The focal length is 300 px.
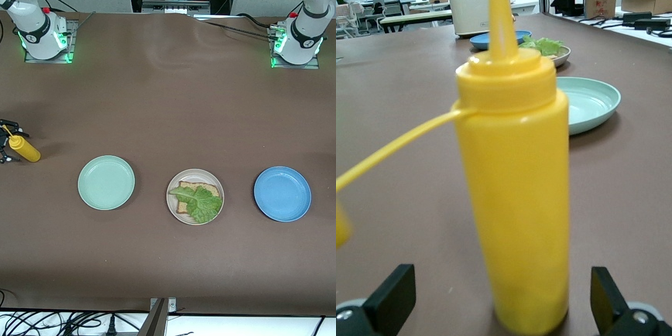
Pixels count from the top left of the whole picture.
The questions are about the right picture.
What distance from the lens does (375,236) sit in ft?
0.890

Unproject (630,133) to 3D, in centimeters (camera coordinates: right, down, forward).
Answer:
(15.9, -4.3, 36.5)

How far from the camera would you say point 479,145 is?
0.119 metres

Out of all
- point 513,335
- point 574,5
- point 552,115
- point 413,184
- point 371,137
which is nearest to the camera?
point 552,115

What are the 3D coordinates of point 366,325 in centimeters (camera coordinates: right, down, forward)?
(-4.7, 5.4, 10.5)

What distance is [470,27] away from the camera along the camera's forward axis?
3.765 ft

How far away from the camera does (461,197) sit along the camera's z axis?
11.94 inches

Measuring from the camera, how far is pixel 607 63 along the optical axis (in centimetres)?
64.6

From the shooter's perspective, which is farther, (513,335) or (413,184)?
(413,184)

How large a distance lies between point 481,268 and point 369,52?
3.736 ft

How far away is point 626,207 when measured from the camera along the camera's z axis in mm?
257

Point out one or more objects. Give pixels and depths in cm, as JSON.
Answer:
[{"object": "upright yellow squeeze bottle", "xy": [511, 193], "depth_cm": 13.1}]

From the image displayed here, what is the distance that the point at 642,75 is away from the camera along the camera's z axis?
21.55 inches

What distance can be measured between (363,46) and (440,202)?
121.5 cm

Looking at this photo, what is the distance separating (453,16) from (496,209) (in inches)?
46.21

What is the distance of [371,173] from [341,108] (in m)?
0.306

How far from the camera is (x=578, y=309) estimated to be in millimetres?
188

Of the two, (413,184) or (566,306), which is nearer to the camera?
(566,306)
